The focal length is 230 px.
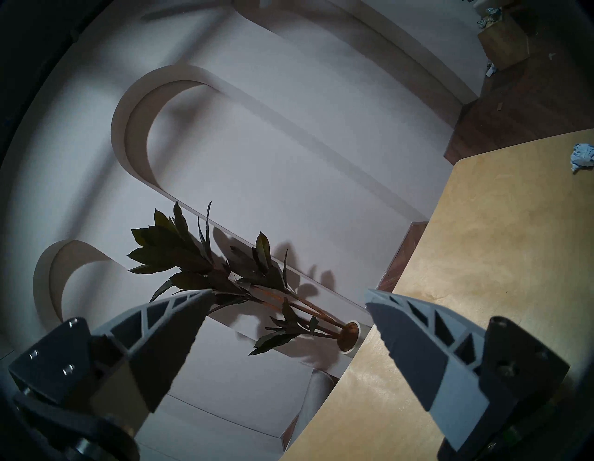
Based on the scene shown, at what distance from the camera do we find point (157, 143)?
1424mm

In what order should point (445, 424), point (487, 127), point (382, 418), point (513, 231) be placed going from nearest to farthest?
point (445, 424)
point (513, 231)
point (382, 418)
point (487, 127)

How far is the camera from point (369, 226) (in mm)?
1682

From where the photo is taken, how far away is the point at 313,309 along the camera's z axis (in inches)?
53.28

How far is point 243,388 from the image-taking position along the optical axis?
5.048ft

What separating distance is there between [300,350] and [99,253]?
1502mm

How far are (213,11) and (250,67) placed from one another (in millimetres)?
548

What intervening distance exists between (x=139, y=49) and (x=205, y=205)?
1.141m

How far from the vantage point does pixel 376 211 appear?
1686 millimetres

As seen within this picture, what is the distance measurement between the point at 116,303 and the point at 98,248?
1.439 ft

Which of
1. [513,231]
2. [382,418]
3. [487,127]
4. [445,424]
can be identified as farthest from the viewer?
[487,127]

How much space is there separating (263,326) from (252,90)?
1.467 m

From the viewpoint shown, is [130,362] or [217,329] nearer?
[130,362]

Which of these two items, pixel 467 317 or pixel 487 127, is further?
pixel 487 127

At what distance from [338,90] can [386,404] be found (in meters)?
1.643

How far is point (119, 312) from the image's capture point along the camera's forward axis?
1389 mm

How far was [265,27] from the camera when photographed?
4.997 feet

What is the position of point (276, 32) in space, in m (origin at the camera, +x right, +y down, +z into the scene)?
(-0.115, -1.506, 1.539)

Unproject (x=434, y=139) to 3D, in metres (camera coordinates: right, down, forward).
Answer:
(1.215, -0.750, 1.765)

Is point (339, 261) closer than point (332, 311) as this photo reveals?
No

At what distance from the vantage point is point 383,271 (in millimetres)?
1717

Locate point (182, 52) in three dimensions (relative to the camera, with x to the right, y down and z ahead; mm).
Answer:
(-692, -1127, 1253)

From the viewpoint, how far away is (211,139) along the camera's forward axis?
1.479 metres
